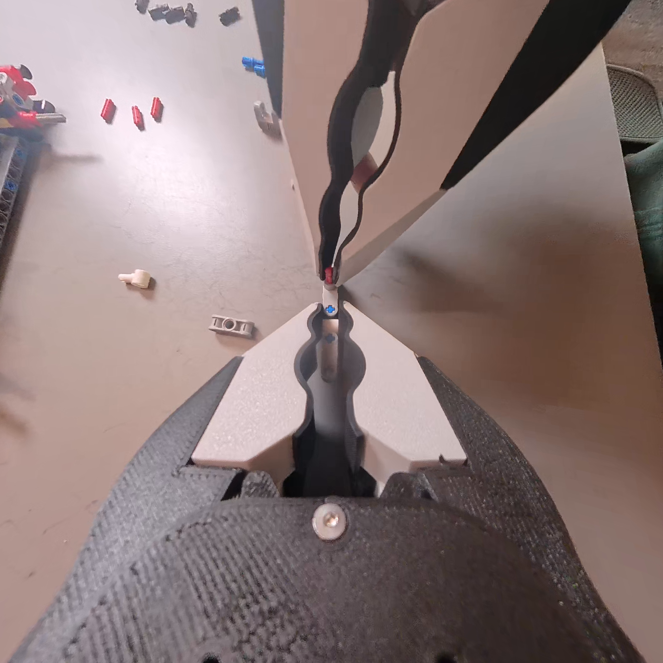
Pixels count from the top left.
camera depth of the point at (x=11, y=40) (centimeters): 21.3
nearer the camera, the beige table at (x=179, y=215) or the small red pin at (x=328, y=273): small red pin
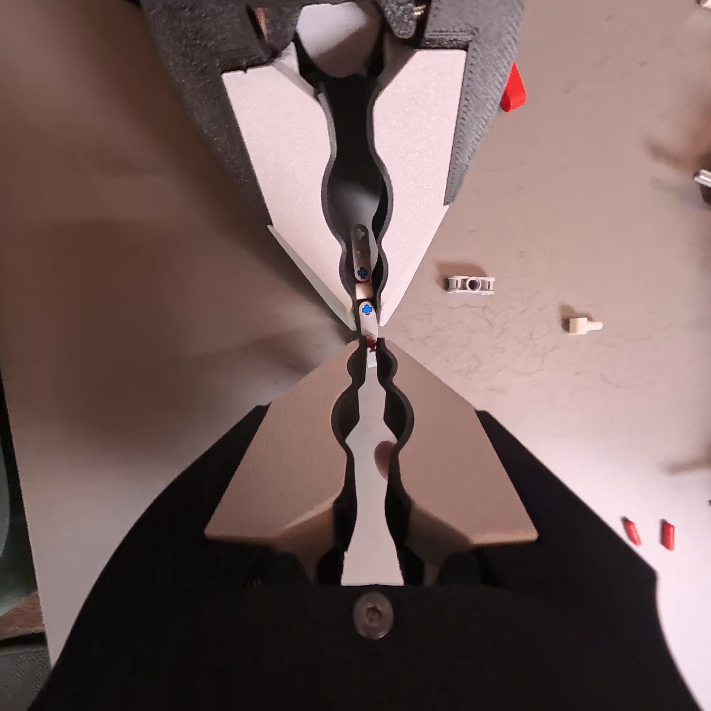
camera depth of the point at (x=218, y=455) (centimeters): 8.1
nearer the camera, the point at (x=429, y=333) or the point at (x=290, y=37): point at (x=290, y=37)
